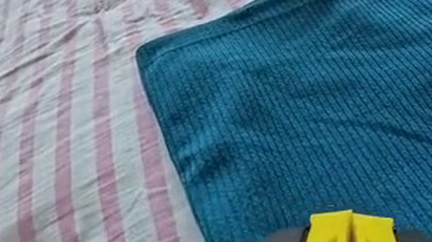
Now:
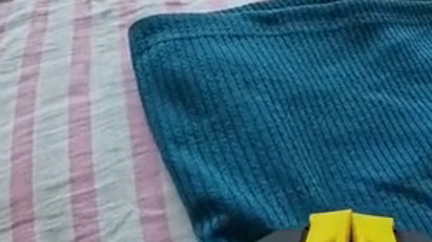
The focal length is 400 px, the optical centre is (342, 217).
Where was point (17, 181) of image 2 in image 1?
[60, 186]
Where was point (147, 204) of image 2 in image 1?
[153, 184]
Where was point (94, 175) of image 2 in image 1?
[115, 171]
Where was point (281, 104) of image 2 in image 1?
[250, 88]
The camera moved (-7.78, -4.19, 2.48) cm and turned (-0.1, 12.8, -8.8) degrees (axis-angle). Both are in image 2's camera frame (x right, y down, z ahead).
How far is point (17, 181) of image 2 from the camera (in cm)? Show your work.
In image 1: (60, 186)
Lens distortion: too large to triangulate
Depth by eye ≈ 19.0 cm
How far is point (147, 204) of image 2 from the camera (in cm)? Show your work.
In image 1: (153, 184)
Lens distortion: too large to triangulate
Depth by eye ≈ 20.8 cm
